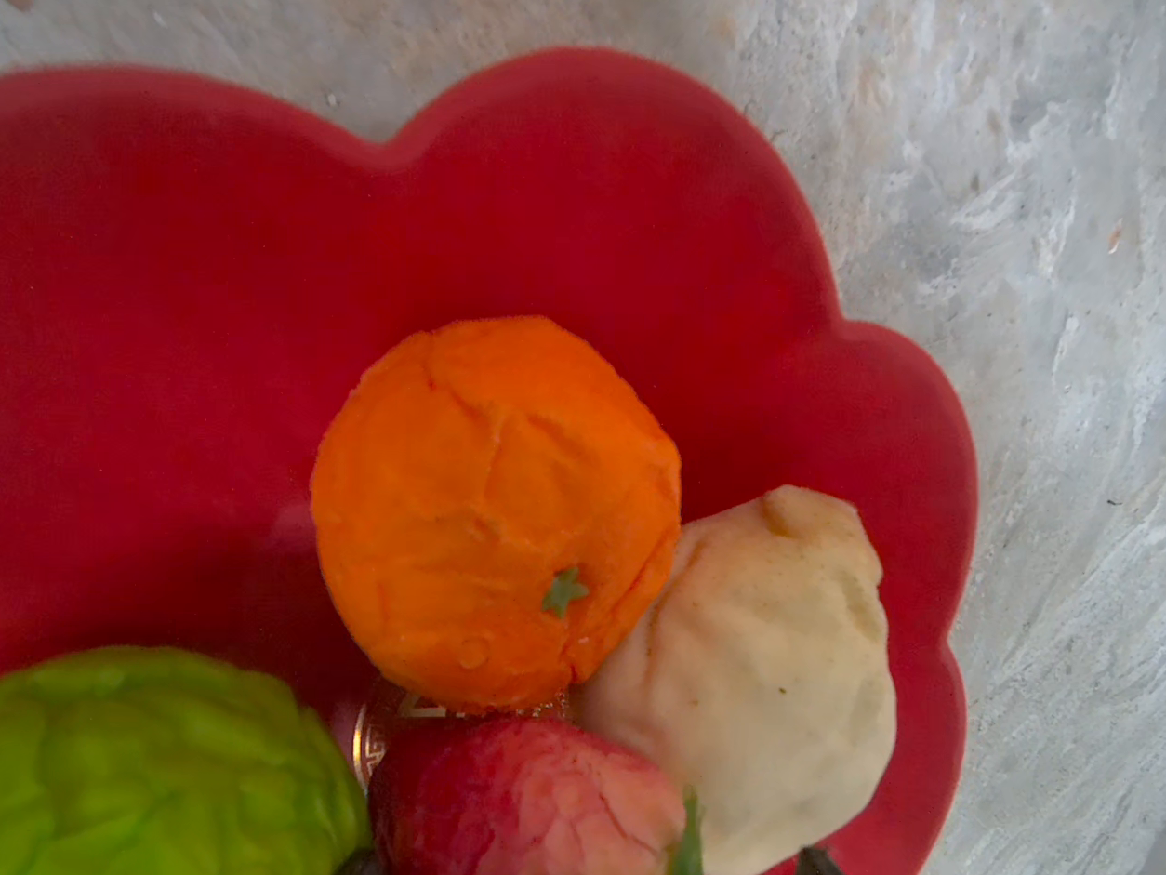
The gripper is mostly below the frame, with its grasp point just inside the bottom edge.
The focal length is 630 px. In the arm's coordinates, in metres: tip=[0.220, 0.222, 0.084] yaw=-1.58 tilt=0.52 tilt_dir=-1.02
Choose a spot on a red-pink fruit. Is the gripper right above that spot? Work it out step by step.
Red-pink fruit: at (524, 820)
Where the gripper would land: (593, 871)
Error right in the picture ~ -0.011 m
Error up in the picture ~ 0.011 m
Picture right, in the arm's axes = (cos(yaw), sin(yaw)) = (cos(-1.58), sin(-1.58)) = (-0.009, -1.000)
Picture up, in the arm's axes = (-sin(yaw), cos(yaw)) = (1.000, -0.009)
Move = error right * picture right + error up * picture up = -0.011 * (-0.009, -1.000) + 0.011 * (1.000, -0.009) = (0.011, 0.011) m
Target = tip + move = (0.220, 0.222) + (0.011, 0.011) = (0.231, 0.233) m
Length of the move = sqrt(0.011**2 + 0.011**2) = 0.016 m
Lined up (within 0.02 m)? 0.016 < 0.02, so yes
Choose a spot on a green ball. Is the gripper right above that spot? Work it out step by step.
Green ball: at (97, 843)
Where the gripper would land: (593, 871)
Error right in the picture ~ -0.060 m
Error up in the picture ~ 0.020 m
Picture right, in the arm's axes = (cos(yaw), sin(yaw)) = (cos(-1.58), sin(-1.58)) = (-0.009, -1.000)
Picture up, in the arm's axes = (-sin(yaw), cos(yaw)) = (1.000, -0.009)
Move = error right * picture right + error up * picture up = -0.060 * (-0.009, -1.000) + 0.020 * (1.000, -0.009) = (0.021, 0.060) m
Target = tip + move = (0.220, 0.222) + (0.021, 0.060) = (0.241, 0.282) m
Length of the move = sqrt(0.021**2 + 0.060**2) = 0.064 m
Lined up (within 0.02 m)? 0.064 >= 0.02, so no
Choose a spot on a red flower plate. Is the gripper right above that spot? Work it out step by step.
Red flower plate: at (66, 301)
Where the gripper would land: (593, 871)
Error right in the picture ~ -0.064 m
Error up in the picture ~ 0.077 m
Picture right, in the arm's axes = (cos(yaw), sin(yaw)) = (cos(-1.58), sin(-1.58)) = (-0.009, -1.000)
Picture up, in the arm's axes = (-sin(yaw), cos(yaw)) = (1.000, -0.009)
Move = error right * picture right + error up * picture up = -0.064 * (-0.009, -1.000) + 0.077 * (1.000, -0.009) = (0.078, 0.063) m
Target = tip + move = (0.220, 0.222) + (0.078, 0.063) = (0.298, 0.285) m
Length of the move = sqrt(0.078**2 + 0.063**2) = 0.100 m
Lined up (within 0.02 m)? 0.100 >= 0.02, so no
